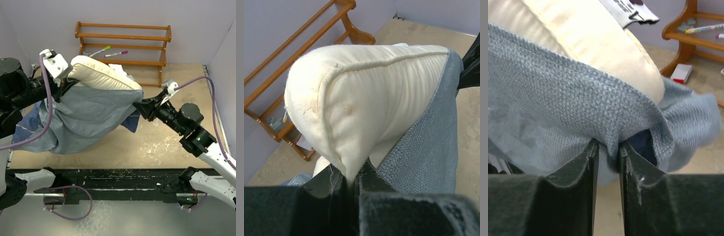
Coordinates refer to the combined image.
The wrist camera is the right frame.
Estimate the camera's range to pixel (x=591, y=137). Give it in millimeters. 136 millimeters.
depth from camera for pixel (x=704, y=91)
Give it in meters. 0.589 meters.
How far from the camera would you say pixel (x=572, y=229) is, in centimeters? 6.0 centimeters.
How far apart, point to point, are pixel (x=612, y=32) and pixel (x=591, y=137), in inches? 2.8 inches.
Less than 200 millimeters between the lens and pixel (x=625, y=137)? Yes.
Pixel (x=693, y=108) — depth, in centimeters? 14.9 centimeters.
